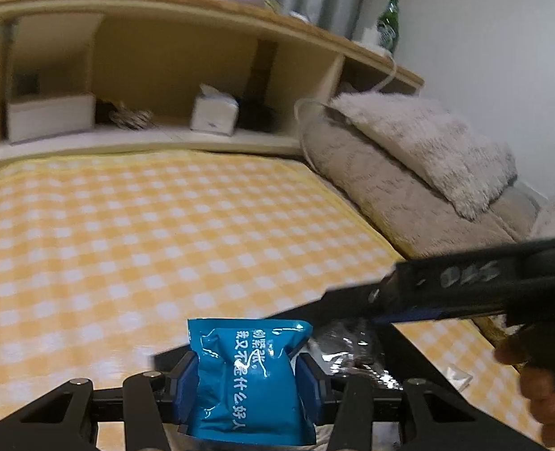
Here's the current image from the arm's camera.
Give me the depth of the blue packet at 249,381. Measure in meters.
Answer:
0.129 meters
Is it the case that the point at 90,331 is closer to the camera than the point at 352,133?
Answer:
yes
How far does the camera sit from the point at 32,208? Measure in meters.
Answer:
0.353 meters
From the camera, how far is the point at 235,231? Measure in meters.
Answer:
0.445 meters
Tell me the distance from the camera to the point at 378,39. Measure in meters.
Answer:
0.812 meters
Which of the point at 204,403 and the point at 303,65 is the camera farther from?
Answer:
the point at 303,65
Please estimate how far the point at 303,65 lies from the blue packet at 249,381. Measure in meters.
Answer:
0.823 meters
